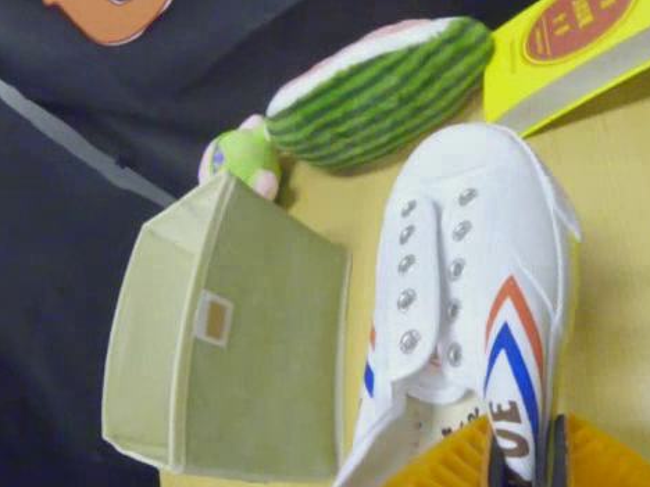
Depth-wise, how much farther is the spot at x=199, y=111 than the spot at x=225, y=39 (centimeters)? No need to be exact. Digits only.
17
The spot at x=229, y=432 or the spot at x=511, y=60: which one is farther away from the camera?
spot at x=511, y=60
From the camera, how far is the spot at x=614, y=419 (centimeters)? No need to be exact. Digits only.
22
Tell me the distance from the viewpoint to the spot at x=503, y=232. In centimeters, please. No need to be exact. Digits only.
14
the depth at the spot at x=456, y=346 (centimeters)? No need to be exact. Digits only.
15
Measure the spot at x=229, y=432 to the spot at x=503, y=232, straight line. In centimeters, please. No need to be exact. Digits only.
27
